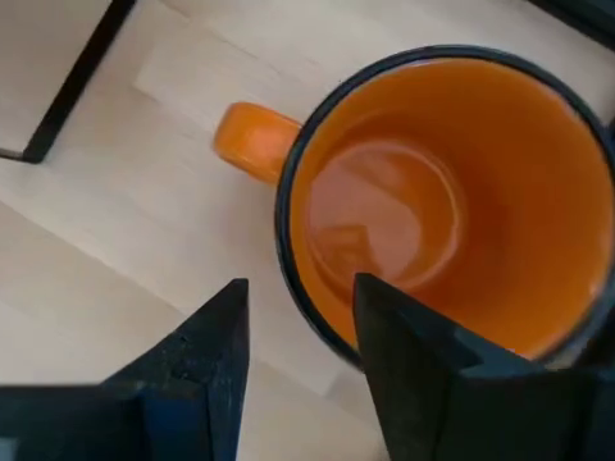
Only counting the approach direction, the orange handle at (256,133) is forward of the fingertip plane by 5.4 centimetres.
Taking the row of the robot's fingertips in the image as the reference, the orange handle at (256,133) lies above it.
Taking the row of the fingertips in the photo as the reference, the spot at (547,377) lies below it.
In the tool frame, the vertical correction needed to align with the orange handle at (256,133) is 3.6 centimetres up.
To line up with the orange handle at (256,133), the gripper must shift left.
